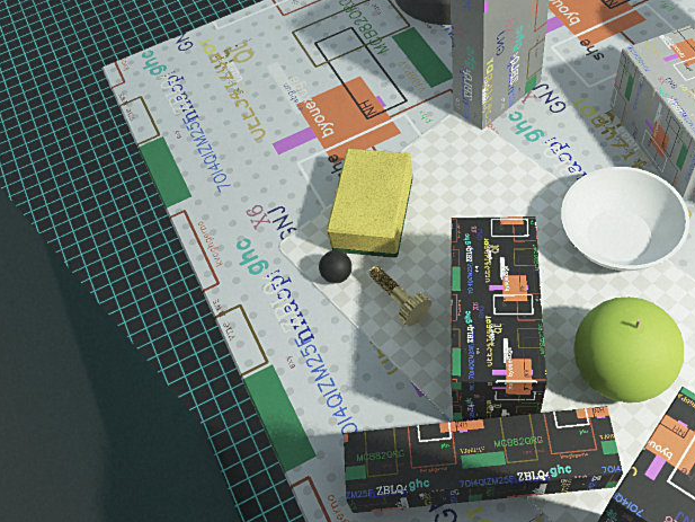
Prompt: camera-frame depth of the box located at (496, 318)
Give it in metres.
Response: 0.545 m

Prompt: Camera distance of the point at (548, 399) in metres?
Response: 0.593 m

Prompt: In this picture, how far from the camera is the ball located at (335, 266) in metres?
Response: 0.652 m

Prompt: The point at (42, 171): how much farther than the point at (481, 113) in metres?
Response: 1.330 m

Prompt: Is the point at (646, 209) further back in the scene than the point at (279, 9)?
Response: no

